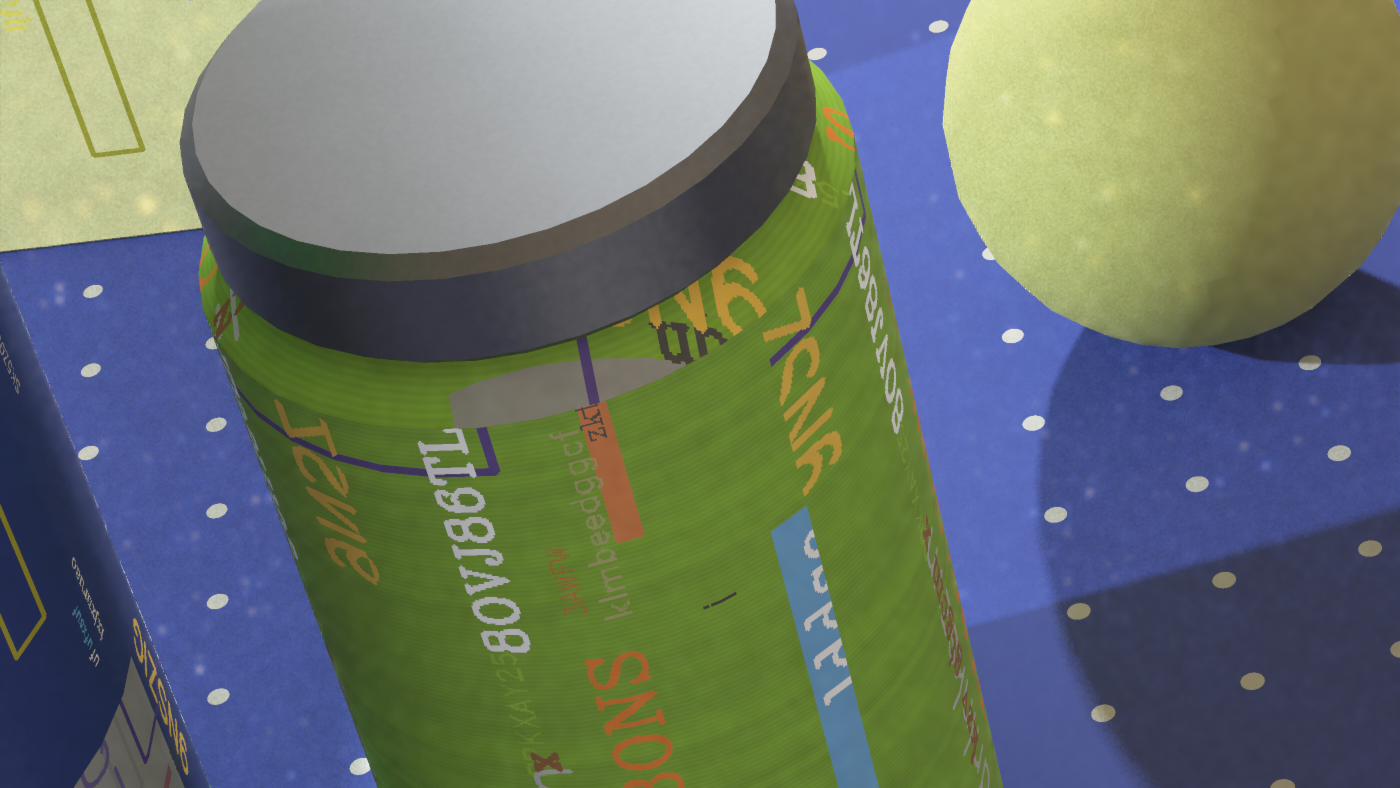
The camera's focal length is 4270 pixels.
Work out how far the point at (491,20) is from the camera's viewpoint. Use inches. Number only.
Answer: 18.5
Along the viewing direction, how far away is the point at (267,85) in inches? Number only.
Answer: 18.5
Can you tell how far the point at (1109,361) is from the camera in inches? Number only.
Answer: 24.2
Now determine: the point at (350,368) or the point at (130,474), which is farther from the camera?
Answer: point at (130,474)
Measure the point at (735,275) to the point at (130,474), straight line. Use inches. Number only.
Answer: 8.3
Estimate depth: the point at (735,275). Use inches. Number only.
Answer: 17.9
